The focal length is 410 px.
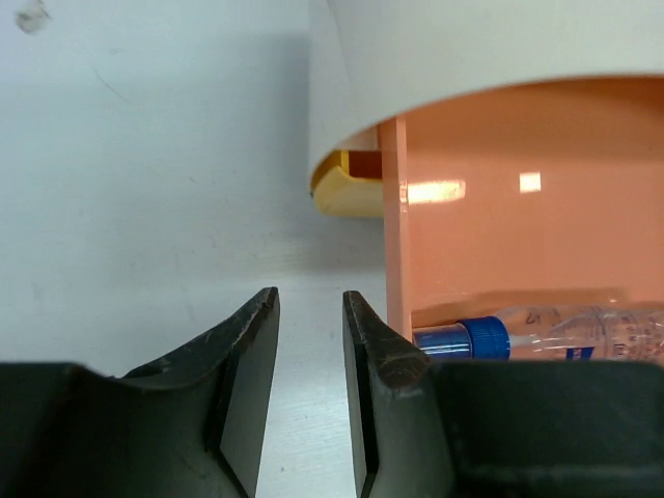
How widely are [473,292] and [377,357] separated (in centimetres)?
14.0

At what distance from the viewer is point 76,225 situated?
331 millimetres

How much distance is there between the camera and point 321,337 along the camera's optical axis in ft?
1.161

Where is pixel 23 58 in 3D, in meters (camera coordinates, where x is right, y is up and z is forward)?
(-0.252, 0.163, 0.338)

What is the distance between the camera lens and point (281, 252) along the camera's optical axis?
1.167 feet

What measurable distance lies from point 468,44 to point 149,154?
0.951ft

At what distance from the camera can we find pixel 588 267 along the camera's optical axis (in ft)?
0.719

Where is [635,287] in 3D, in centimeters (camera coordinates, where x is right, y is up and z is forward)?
(17.3, -1.9, 22.4)

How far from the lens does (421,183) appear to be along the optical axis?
7.94 inches

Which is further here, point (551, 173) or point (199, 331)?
point (199, 331)

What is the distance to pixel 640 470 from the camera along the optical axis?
0.094 ft

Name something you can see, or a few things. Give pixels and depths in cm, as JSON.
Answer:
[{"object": "blue cap", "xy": [488, 337], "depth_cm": 18.4}]

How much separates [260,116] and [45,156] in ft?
0.596

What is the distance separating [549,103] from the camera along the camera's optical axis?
0.202 metres

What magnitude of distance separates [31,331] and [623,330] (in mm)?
396

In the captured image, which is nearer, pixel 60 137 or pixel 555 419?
pixel 555 419

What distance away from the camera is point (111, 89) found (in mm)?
346

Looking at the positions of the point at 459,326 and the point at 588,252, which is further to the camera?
the point at 588,252
